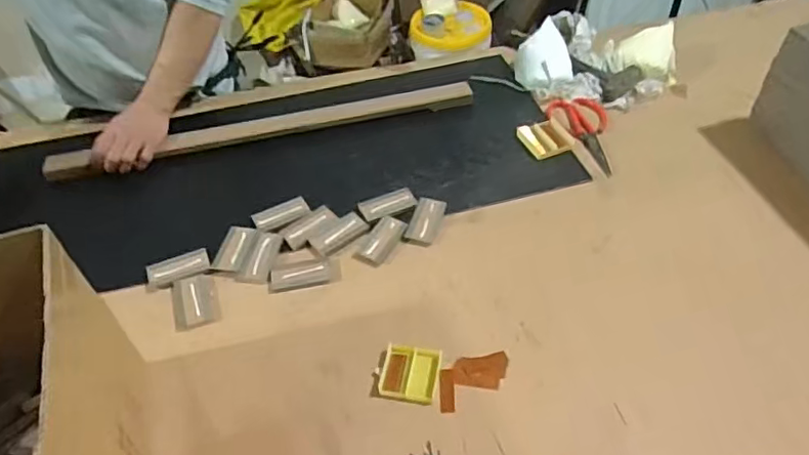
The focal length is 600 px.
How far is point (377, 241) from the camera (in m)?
0.840
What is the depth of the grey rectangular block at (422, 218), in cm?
87.1
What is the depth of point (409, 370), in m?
0.695
